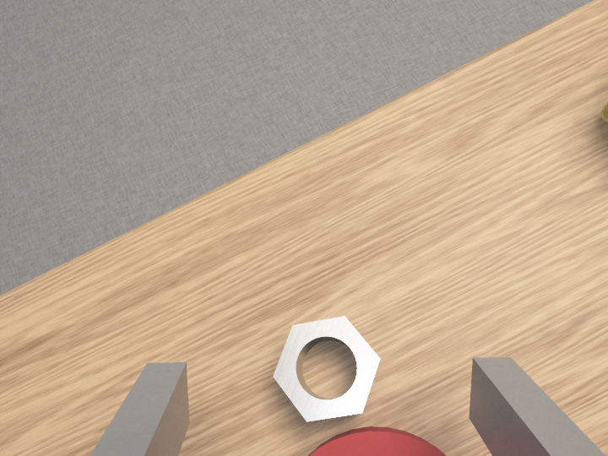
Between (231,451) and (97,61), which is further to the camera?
(97,61)

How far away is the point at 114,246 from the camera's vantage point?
0.703ft

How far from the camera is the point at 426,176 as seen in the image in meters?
0.205

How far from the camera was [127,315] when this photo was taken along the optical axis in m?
0.205

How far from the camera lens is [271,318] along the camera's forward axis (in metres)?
0.197

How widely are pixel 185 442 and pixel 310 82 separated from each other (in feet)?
3.309

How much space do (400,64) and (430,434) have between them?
102.5 cm

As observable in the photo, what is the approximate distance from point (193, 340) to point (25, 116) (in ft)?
3.922

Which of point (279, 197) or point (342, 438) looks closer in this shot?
point (342, 438)

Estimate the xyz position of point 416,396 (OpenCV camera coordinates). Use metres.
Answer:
(0.040, 0.060, 0.182)

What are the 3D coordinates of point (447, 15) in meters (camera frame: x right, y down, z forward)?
(0.316, -0.466, 1.117)

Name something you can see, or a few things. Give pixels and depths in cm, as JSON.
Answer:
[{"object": "nut", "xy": [296, 356], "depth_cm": 17.5}]

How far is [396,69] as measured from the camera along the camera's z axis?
109.5cm

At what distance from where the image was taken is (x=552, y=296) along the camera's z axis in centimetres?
18.6

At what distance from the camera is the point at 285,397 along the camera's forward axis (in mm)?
188

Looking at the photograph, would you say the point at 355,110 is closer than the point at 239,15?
Yes

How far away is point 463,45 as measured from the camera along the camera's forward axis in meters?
1.091

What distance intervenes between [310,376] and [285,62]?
1040 millimetres
